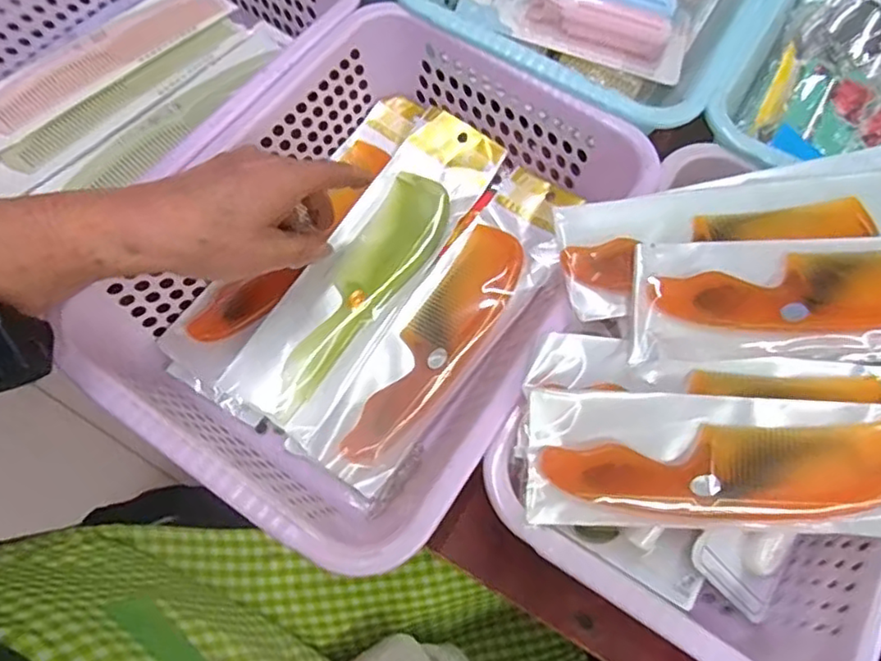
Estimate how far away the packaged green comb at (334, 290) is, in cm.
44.7
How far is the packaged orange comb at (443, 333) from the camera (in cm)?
44.1
